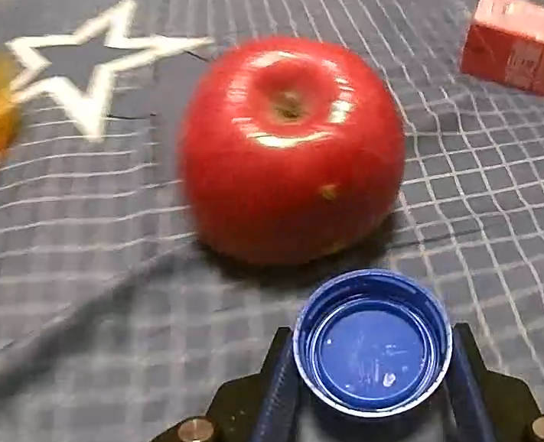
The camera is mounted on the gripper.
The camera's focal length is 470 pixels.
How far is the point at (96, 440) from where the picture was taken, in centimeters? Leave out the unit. 12.1
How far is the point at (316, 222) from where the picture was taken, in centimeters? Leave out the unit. 13.3
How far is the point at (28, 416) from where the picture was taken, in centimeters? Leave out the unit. 12.5
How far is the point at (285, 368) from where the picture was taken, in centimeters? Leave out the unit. 9.7
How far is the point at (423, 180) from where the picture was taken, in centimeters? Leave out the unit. 18.3
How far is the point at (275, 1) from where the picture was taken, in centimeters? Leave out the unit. 29.5
